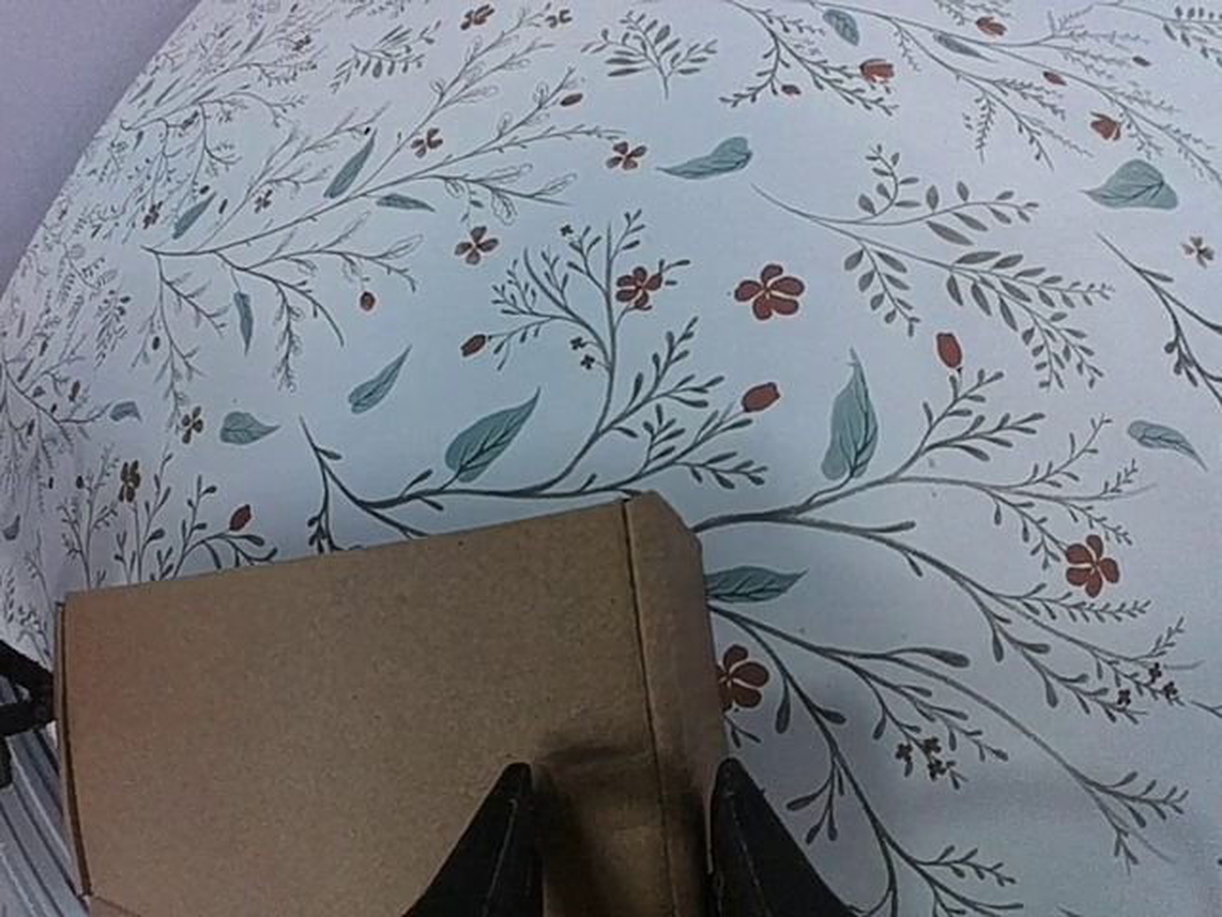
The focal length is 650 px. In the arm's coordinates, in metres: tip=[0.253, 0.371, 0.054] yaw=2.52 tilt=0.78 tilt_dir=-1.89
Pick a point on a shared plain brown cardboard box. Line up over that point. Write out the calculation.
Shared plain brown cardboard box: at (287, 736)
Spot straight below the gripper: (621, 790)
Offset right in the picture ≈ -0.068 m
Offset up in the picture ≈ 0.003 m
Picture right, in the arm's axes = (cos(yaw), sin(yaw)) = (cos(2.52), sin(2.52)) = (-0.813, 0.582)
Picture up, in the arm's axes = (-sin(yaw), cos(yaw)) = (-0.582, -0.813)
Move = offset right * picture right + offset up * picture up = -0.068 * (-0.813, 0.582) + 0.003 * (-0.582, -0.813) = (0.054, -0.042) m
Target = tip + move = (0.253, 0.371) + (0.054, -0.042) = (0.307, 0.329) m
Length of the move = sqrt(0.054^2 + (-0.042)^2) = 0.068 m
Lined up to begin with (within 0.02 m)? 0.068 >= 0.02, so no
